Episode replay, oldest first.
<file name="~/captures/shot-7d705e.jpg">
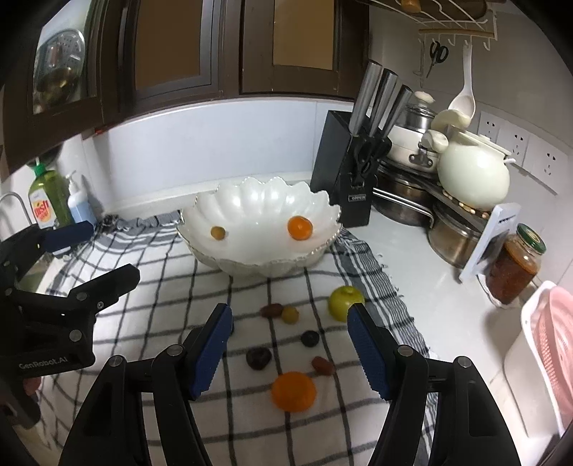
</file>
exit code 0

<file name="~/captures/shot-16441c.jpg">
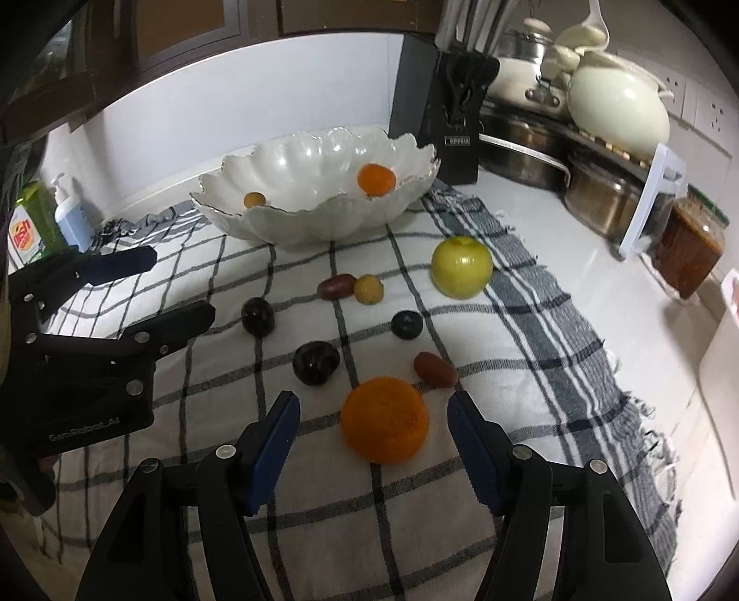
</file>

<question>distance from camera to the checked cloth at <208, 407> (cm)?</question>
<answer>16.0cm.</answer>
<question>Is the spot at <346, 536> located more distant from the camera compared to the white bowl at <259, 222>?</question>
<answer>No.</answer>
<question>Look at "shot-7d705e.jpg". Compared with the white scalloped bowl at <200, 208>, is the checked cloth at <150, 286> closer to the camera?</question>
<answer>Yes.</answer>
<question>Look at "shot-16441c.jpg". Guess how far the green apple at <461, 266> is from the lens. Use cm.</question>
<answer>19.3cm.</answer>
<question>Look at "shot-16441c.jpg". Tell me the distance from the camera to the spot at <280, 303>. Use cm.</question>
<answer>22.1cm.</answer>
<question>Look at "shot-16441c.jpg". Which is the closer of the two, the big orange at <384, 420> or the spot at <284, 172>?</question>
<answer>The big orange at <384, 420>.</answer>
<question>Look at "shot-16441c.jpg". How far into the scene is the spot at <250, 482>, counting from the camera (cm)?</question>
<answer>6.4cm.</answer>
